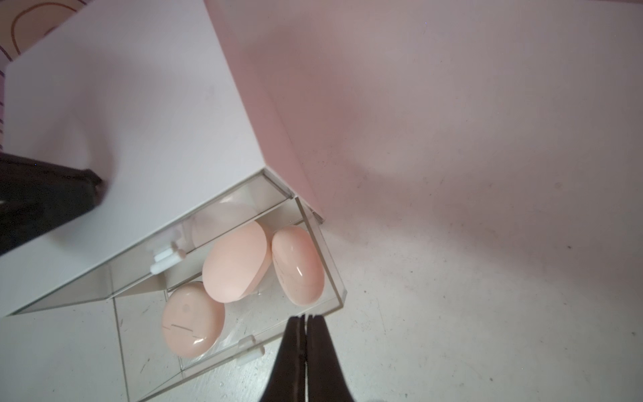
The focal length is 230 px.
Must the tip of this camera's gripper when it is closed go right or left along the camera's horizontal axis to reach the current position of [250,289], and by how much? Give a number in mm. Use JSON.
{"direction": "left", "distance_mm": 44}

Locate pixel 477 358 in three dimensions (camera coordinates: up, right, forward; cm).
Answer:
(-11.7, 13.3, 18.0)

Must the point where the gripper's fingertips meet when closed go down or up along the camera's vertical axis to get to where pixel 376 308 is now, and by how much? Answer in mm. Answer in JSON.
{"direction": "down", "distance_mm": 40}

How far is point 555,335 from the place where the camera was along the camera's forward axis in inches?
6.77

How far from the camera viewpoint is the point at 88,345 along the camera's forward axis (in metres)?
0.27

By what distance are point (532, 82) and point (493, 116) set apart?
4.7 cm

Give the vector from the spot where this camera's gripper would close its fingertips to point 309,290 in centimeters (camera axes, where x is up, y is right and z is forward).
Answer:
(-0.6, -0.2, 5.8)

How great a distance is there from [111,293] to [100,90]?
0.394ft

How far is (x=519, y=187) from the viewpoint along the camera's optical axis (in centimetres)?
19.8

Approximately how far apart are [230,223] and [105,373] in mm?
278

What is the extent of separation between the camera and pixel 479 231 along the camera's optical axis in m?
0.20

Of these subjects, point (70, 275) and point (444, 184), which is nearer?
point (70, 275)

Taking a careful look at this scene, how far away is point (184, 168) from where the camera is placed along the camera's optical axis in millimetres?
105

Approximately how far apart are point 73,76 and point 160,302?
213 mm

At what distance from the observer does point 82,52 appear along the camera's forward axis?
0.486ft

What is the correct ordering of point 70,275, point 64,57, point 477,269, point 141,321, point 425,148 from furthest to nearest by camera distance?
point 141,321 → point 425,148 → point 477,269 → point 64,57 → point 70,275

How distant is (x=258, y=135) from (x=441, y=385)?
0.23 meters

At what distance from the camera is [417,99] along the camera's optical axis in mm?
235

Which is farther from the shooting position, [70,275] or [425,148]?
[425,148]

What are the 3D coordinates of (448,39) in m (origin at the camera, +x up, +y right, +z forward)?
(0.162, 0.148, 0.242)

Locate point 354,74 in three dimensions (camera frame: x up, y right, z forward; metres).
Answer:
(0.134, 0.048, 0.258)

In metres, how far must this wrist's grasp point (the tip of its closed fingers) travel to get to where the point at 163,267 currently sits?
0.09

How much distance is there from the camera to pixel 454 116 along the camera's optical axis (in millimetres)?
223

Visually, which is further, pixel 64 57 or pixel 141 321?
pixel 141 321

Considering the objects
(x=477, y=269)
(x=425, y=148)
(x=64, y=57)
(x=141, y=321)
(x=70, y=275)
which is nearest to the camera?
(x=70, y=275)

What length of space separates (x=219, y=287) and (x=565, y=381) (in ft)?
0.86

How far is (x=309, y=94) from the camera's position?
266 millimetres
